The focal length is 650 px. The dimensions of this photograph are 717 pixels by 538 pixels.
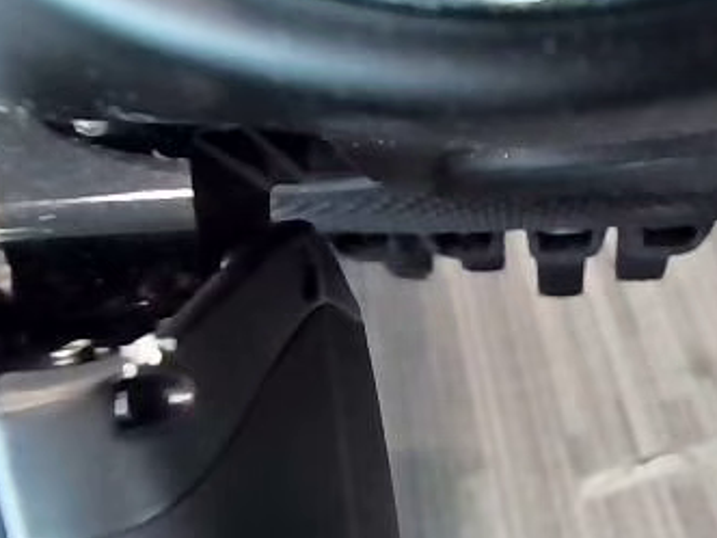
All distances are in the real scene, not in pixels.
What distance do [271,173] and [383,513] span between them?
0.133 ft

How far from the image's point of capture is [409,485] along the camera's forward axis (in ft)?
2.052

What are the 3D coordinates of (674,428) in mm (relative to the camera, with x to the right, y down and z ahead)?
(274, 139, 529)

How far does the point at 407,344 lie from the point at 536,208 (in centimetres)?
60.7

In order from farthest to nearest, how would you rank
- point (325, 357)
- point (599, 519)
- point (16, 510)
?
point (599, 519), point (325, 357), point (16, 510)

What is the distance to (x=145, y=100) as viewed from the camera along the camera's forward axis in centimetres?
6.0

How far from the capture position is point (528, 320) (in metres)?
0.625

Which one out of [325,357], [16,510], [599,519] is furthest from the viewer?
[599,519]

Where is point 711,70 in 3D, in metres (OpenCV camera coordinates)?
(0.026, -0.015, 0.046)

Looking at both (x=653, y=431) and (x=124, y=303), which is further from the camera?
(x=653, y=431)

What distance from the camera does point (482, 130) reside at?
54mm

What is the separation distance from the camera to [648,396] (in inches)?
21.59

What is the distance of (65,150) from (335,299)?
0.027 m

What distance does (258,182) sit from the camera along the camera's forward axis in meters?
0.069

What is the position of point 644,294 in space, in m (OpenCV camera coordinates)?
(0.267, 0.024, 0.579)

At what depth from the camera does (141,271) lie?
0.057m

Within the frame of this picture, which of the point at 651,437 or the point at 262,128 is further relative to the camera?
the point at 651,437

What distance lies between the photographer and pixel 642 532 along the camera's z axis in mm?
514

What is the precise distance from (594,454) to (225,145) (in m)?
0.567

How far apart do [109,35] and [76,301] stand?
0.069ft

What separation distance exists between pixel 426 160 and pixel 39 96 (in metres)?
0.034

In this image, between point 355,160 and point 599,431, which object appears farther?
point 599,431

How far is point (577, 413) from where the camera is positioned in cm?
57.2
